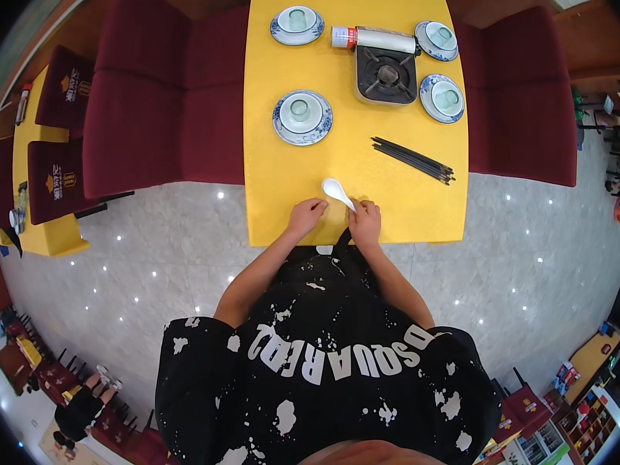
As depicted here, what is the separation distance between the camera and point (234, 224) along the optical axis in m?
1.499

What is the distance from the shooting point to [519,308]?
1686mm

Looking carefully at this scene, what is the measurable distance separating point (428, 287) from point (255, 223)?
56.66 inches

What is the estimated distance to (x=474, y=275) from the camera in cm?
150.6

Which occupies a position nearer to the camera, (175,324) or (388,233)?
(175,324)

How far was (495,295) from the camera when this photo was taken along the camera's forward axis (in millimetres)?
1589

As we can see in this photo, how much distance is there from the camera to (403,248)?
1482 millimetres

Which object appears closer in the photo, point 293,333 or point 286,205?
point 293,333

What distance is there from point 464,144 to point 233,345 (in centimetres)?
79.1

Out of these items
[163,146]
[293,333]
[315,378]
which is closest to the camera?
[315,378]

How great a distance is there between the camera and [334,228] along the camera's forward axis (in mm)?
691

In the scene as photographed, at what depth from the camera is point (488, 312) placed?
1.675 meters

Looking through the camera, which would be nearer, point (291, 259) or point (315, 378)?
point (315, 378)

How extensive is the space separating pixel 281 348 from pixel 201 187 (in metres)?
1.416

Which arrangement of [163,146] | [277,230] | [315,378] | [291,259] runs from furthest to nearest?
[163,146] > [277,230] > [291,259] > [315,378]

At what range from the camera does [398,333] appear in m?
0.301

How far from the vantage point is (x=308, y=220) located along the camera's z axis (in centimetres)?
57.8

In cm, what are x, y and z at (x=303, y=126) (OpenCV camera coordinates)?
(-2.0, -28.4, 60.1)

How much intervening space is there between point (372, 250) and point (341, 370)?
15.28 inches

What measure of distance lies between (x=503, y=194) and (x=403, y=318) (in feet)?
5.542

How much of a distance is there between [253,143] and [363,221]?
0.371m

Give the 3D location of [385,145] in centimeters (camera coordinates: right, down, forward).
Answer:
(21.1, -24.4, 61.9)

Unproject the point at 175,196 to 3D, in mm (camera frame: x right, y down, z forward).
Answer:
(-915, -240, 1431)
